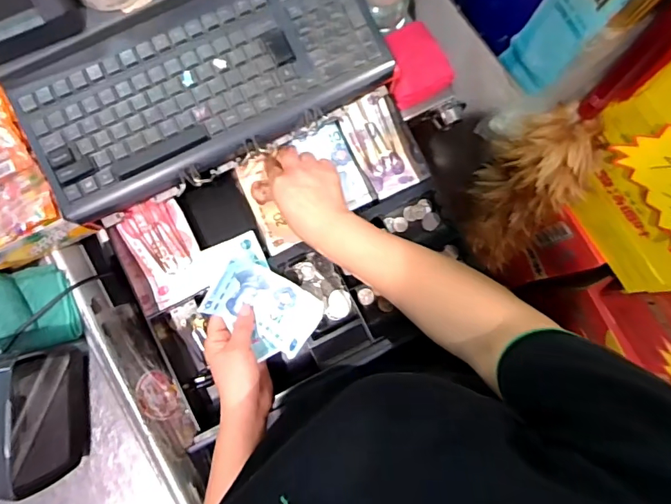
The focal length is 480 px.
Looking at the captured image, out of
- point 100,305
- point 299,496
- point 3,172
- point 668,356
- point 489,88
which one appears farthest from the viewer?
point 668,356

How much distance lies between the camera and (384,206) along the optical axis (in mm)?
582

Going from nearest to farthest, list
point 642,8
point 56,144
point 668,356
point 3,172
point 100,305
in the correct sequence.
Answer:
1. point 642,8
2. point 56,144
3. point 3,172
4. point 100,305
5. point 668,356

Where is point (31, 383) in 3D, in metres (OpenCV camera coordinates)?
(-0.379, 0.164, 0.600)

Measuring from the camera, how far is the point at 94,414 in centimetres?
61.0

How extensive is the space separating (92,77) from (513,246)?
663 millimetres

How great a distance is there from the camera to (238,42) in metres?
0.52

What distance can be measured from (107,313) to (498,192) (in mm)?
576

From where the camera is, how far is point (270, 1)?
521mm

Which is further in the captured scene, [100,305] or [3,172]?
[100,305]

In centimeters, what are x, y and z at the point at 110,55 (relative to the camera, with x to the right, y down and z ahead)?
(-23.9, -20.9, 51.0)

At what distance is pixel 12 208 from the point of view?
1.842 feet

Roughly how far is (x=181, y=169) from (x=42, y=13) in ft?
0.63

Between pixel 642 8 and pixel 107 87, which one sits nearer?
pixel 642 8

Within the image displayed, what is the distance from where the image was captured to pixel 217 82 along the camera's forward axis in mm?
517

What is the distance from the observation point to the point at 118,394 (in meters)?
0.60

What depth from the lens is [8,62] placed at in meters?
0.49

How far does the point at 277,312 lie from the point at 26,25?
380mm

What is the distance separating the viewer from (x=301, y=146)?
0.58 metres

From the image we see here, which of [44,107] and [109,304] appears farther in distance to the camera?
[109,304]

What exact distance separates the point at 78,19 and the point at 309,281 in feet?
1.23

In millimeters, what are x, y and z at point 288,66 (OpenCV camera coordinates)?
(-51, -202, 521)

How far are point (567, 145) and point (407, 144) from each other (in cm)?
19.4
